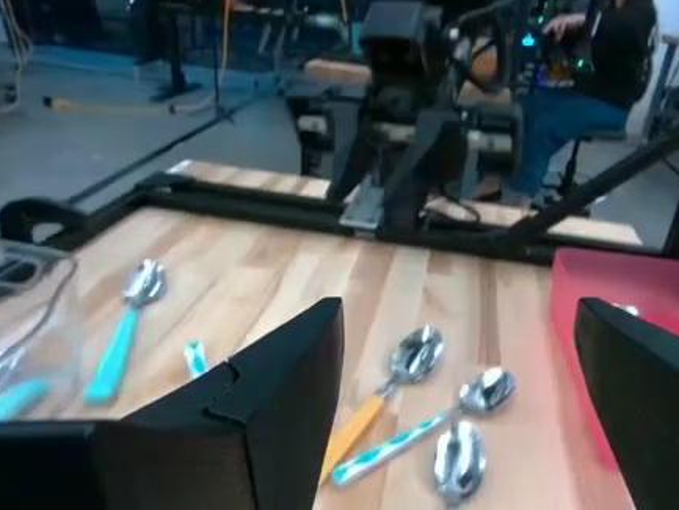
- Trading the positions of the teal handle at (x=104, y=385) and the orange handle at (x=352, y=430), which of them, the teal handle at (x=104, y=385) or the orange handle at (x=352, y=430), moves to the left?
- the orange handle
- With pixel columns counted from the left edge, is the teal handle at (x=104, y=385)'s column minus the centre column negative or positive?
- negative
